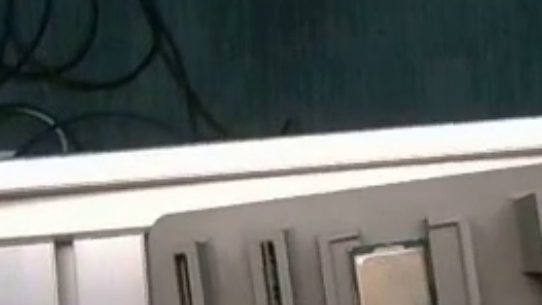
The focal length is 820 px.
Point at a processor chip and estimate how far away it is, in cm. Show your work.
Location: (394, 285)
Opposite edges: (358, 291), (431, 281)
Size in the image = √((431 - 358)² + (291 - 281)²) = 74 px
Actual size ≈ 3.3 cm
Depth = focal length × actual size / size in the image = 820 × 3.3 / 74 = 36.6 cm
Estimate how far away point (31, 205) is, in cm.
36.4
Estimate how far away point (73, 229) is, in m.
0.364
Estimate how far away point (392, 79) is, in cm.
121.8
